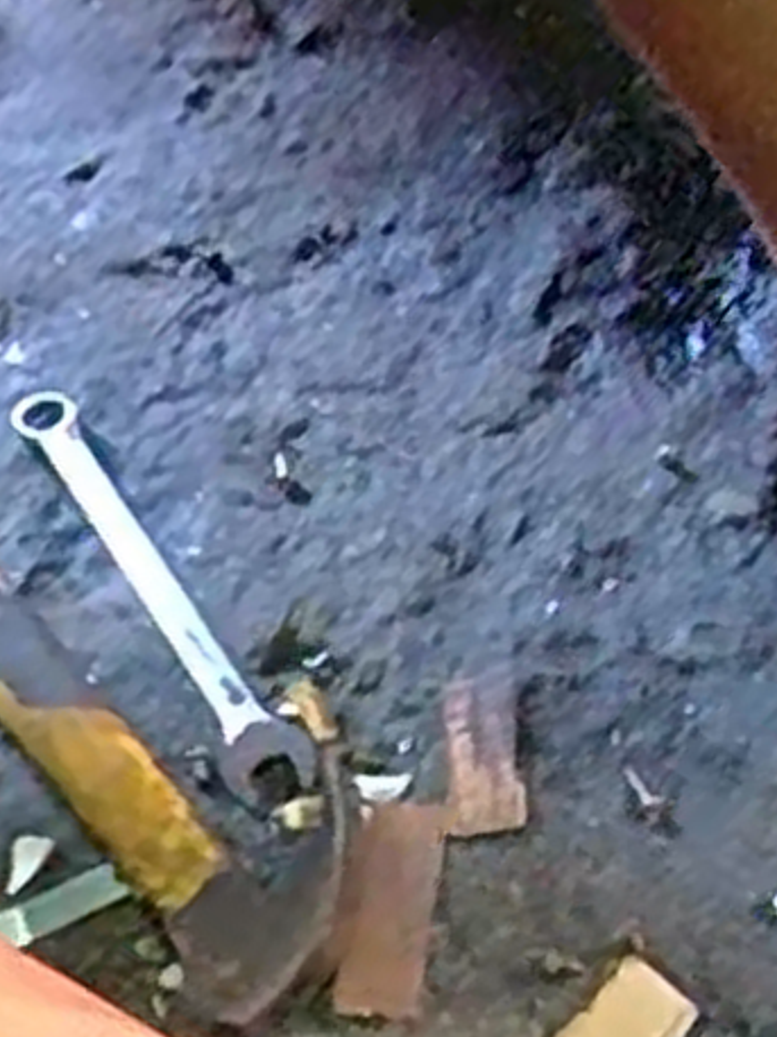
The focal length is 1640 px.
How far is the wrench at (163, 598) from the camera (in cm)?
50.2
